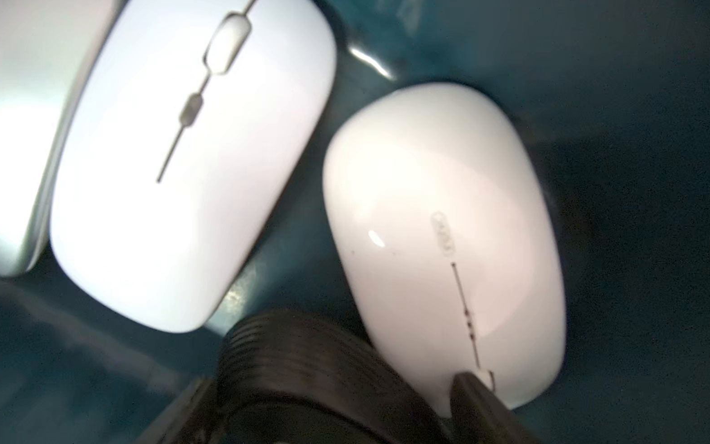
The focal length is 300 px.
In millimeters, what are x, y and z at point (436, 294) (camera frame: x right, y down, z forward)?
(21, 18, 82)

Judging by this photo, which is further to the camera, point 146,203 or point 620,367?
point 620,367

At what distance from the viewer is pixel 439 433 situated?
0.086m

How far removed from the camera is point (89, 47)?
7.3cm

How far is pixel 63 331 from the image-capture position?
103 millimetres

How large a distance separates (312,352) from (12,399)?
0.096 meters

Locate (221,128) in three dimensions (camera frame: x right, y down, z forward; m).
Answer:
(-0.035, -0.022, 0.076)

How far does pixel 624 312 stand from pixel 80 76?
6.64 inches

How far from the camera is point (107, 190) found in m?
0.076

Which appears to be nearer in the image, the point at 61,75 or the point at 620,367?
the point at 61,75

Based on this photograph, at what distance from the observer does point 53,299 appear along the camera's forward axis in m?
0.102

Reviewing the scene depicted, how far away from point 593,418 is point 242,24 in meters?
0.148

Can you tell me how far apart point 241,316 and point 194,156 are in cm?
6.1

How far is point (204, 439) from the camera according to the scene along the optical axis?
8.2 centimetres

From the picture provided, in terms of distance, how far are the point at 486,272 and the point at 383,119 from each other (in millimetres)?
46

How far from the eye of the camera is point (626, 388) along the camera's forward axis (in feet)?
0.319

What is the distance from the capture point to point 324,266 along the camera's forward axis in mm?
111

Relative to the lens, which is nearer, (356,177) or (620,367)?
(356,177)

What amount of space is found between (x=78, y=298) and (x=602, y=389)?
18.1cm

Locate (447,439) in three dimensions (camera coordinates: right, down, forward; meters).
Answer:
(0.025, 0.057, 0.087)

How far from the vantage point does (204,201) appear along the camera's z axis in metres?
0.080
